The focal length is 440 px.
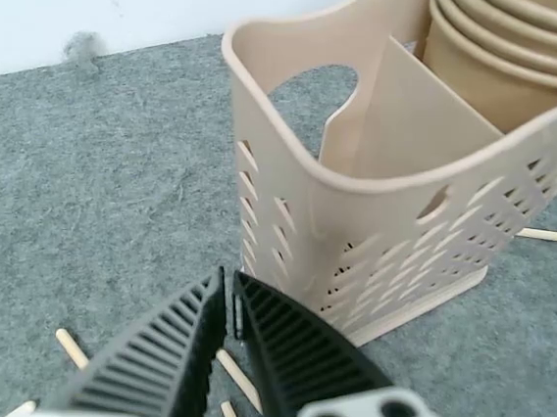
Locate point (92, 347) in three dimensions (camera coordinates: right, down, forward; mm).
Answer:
(-96, 72, 228)

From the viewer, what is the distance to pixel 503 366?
0.745 ft

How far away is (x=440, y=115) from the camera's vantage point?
158 millimetres

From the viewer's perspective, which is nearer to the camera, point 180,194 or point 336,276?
point 336,276

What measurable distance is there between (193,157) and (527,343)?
8.93 inches

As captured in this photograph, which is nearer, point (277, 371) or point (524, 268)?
point (277, 371)

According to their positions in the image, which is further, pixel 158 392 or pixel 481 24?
pixel 481 24

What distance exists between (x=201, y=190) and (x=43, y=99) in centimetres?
15.3

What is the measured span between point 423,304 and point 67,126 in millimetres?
267

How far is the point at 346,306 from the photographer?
0.172 metres

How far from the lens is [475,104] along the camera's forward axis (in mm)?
148

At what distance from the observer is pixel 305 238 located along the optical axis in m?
0.128

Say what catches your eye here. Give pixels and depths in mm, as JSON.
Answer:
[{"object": "basket", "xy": [370, 234], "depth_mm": 121}]

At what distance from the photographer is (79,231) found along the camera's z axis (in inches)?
10.55

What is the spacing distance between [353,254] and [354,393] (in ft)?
0.179

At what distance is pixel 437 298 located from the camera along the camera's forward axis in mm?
242

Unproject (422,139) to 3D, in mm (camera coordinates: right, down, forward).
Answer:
(55, -26, 171)

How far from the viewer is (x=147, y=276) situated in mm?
252
